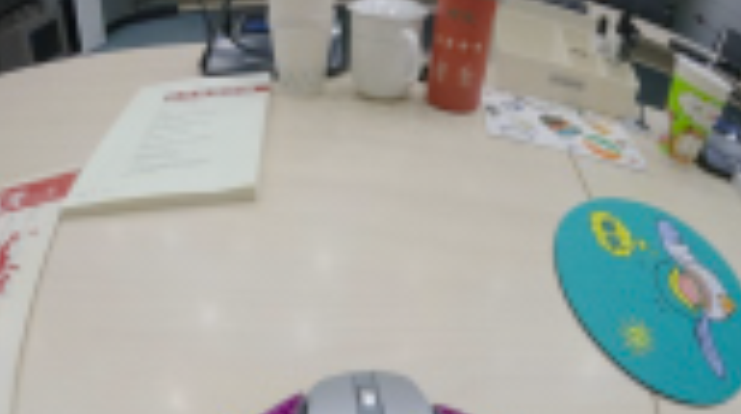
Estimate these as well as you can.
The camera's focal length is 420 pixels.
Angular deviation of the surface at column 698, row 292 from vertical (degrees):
90
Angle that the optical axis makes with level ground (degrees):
38
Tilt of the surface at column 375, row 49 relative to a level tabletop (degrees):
84
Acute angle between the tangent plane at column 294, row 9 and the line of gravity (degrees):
4
